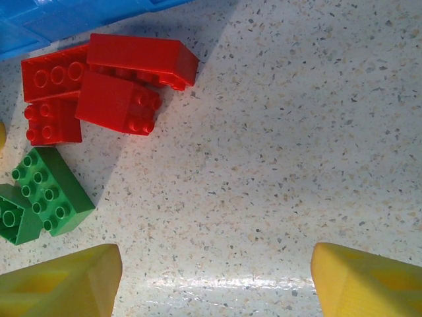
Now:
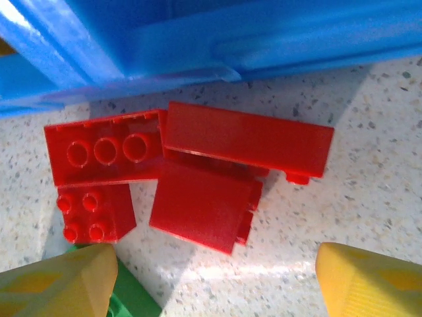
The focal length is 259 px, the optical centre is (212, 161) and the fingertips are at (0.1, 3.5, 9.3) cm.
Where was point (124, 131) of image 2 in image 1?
[70, 61]
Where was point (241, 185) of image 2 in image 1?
[129, 84]
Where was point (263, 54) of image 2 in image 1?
out of view
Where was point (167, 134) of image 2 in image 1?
[88, 54]
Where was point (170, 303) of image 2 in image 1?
[101, 201]
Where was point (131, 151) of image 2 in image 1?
[72, 73]
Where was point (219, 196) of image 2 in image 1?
[116, 91]
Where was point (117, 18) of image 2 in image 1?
out of view
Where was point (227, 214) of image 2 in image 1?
[121, 103]
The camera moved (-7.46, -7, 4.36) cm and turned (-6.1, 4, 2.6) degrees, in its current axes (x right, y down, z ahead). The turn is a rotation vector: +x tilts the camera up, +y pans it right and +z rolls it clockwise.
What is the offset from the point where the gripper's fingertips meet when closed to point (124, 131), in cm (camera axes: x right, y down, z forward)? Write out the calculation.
In image 1: (70, 61)
Lens distortion: small
Corrected for the turn = (70, 61) rotated by (6.1, -4, -2.6) degrees = (32, 30)
Parallax in y = 30 - 131 = -101 px
Pixels from centre = 30 - 161 = -131 px
Depth = (focal length × move down - pixels from centre × move ahead) / parallax = (259 × (-7) - (-131) × 4.36) / (-101) = (-1813 - (-571.16)) / (-101) = -1241.84 / (-101) = 12.3 cm
Right of the camera = (x - centre x) × depth / focal length = (124 - 212) × 12.3 / 259 = -4.2 cm
Down from the camera = (y - centre y) × depth / focal length = (131 - 161) × 12.3 / 259 = -1.4 cm
Offset = (right, down, depth) - fingertips = (-4.2, -1.4, 12.3) - (0.1, 3.5, 9.3) = (-4.3, -4.9, 3.0) cm
Would the fingertips close on that exact spot? no
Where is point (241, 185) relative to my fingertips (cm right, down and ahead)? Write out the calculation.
In image 1: (129, 84)
Lens distortion: small
Corrected for the turn = (129, 84) rotated by (6.1, -4, -2.6) degrees = (101, 55)
Parallax in x = 101 - 241 = -140 px
Pixels from centre = 101 - 212 = -111 px
Depth = (focal length × move right - pixels from centre × move ahead) / parallax = (259 × (-7.46) - (-111) × 4.36) / (-140) = (-1932.14 - (-483.96)) / (-140) = -1448.18 / (-140) = 10.3 cm
Right of the camera = (x - centre x) × depth / focal length = (241 - 212) × 10.3 / 259 = 1.2 cm
Down from the camera = (y - centre y) × depth / focal length = (185 - 161) × 10.3 / 259 = 1.0 cm
Offset = (right, down, depth) - fingertips = (1.2, 1.0, 10.3) - (0.1, 3.5, 9.3) = (1.1, -2.5, 1.0) cm
Would the fingertips close on that exact spot? no
